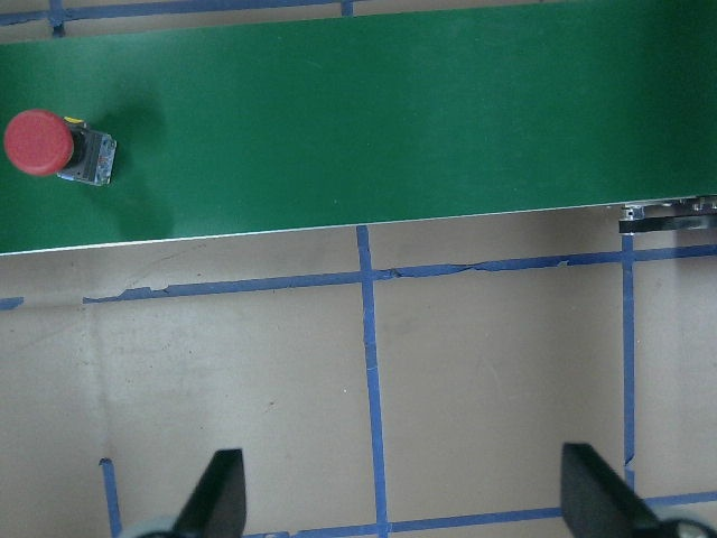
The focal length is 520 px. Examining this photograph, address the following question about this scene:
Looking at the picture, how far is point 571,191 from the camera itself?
390mm

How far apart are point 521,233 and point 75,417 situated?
1.421 feet

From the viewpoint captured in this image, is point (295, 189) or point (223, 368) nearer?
point (295, 189)

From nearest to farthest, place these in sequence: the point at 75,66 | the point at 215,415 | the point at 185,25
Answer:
the point at 75,66, the point at 185,25, the point at 215,415

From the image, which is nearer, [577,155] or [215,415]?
[577,155]

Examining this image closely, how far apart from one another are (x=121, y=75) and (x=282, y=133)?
0.123m

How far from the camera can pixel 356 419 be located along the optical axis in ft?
1.571

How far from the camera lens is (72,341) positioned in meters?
0.460

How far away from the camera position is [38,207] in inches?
14.94

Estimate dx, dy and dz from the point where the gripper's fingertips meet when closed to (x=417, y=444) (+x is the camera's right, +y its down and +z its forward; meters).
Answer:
(0.041, 0.105, 0.323)

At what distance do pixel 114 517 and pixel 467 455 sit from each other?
332 millimetres

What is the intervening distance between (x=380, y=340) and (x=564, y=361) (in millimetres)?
171

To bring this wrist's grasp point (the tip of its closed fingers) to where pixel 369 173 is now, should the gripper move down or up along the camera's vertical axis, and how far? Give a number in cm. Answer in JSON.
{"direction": "up", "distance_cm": 12.8}

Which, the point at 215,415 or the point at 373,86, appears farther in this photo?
the point at 215,415

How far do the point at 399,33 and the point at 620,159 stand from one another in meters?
0.189

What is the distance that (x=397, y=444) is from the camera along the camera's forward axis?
0.483 metres

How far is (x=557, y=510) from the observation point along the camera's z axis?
1.628ft

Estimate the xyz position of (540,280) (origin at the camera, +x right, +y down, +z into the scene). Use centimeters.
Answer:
(16.2, 1.0, 47.1)

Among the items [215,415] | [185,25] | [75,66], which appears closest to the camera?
[75,66]

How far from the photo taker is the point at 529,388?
482 mm

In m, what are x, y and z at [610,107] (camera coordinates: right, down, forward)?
(0.185, -0.121, 0.387)

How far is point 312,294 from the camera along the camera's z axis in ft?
1.524

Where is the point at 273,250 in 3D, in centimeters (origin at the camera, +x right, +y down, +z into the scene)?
(-7.6, -1.6, 45.9)

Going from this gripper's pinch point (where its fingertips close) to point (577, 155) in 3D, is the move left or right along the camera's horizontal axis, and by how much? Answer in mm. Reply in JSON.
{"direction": "right", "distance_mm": 150}

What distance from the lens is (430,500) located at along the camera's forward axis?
19.29 inches

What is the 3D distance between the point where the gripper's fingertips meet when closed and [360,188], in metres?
0.254

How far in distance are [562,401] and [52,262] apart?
475mm
